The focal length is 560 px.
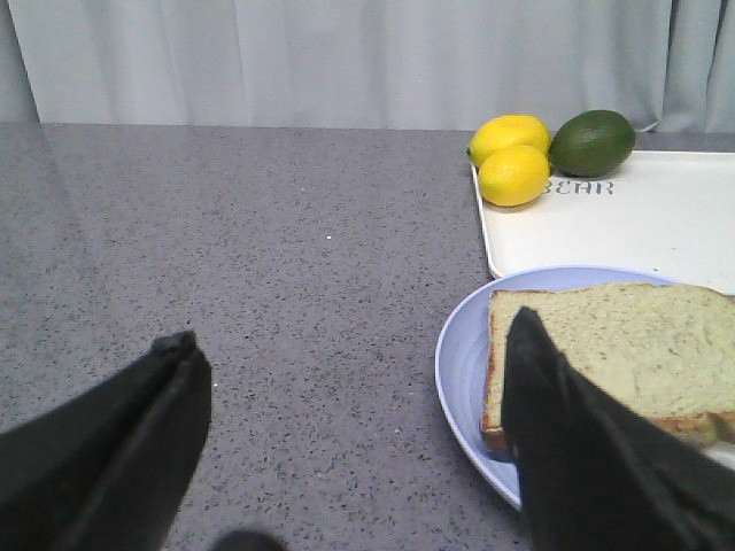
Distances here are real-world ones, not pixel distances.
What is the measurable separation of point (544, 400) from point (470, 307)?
0.29 meters

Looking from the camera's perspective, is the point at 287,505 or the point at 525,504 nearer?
the point at 525,504

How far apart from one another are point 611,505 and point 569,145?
1.816 feet

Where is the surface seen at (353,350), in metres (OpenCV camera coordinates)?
(-0.011, 0.069, 0.388)

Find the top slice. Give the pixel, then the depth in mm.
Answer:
[620, 357], 313 mm

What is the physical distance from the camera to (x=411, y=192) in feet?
1.94

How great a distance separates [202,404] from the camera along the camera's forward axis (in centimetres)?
10.4

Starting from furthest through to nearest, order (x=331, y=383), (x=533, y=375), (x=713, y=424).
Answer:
(x=331, y=383)
(x=713, y=424)
(x=533, y=375)

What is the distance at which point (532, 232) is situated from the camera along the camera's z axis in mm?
515

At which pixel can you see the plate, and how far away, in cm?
[465,357], 36.3 cm

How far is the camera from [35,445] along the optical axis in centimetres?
6.8

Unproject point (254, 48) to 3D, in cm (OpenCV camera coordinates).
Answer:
(-14.1, -24.8, 69.8)

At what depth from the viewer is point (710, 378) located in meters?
0.29

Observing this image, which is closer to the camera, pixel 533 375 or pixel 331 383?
pixel 533 375

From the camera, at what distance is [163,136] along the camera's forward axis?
2.407 ft

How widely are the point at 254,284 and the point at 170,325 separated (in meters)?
0.07

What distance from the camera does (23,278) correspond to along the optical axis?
0.47 metres

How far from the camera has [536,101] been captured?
2.364 ft

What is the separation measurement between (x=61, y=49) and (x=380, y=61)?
0.40 metres
